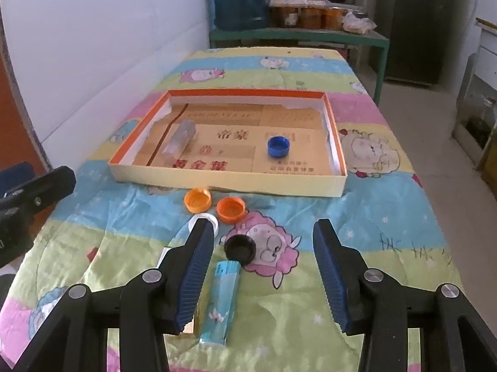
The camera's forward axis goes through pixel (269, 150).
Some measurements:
1. Where is the pale blue flowered lighter located with respect to the camera? Answer as x, y, z in cm, with axes x right, y down, z forward.
(-3.6, 12.2, 19.4)
